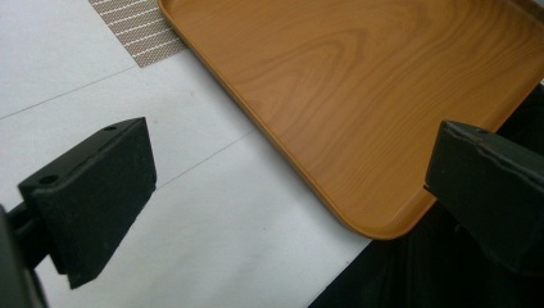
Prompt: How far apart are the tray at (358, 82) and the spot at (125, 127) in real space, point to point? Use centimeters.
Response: 19.9 centimetres.

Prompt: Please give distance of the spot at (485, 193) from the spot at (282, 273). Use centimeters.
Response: 12.0 centimetres.

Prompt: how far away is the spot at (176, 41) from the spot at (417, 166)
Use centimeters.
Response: 21.0 centimetres.

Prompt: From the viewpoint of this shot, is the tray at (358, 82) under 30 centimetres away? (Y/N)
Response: Y.

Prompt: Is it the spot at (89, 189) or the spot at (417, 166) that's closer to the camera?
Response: The spot at (89, 189).

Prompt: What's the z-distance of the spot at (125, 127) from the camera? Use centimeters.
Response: 7.8 centimetres.

